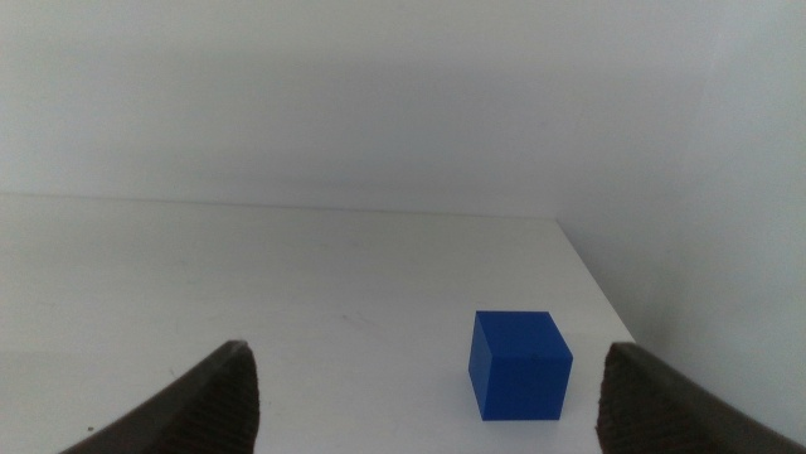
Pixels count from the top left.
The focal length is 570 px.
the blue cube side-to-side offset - Right 0.061 m
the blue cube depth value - 0.334 m
